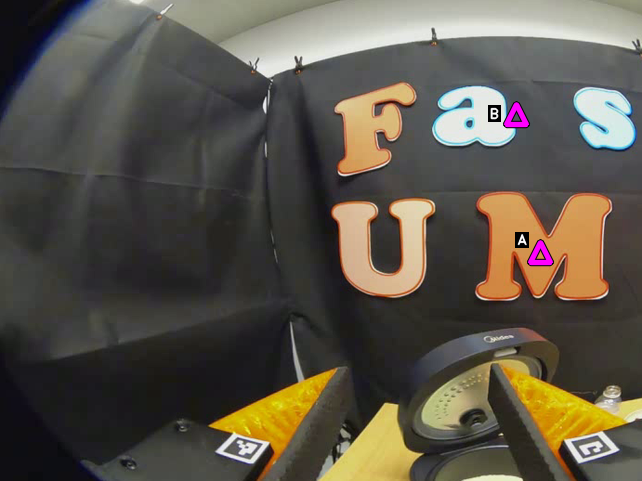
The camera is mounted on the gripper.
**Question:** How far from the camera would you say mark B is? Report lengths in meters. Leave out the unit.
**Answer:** 0.602

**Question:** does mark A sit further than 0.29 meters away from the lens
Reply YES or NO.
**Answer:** YES.

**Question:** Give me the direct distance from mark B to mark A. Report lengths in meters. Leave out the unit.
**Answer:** 0.433

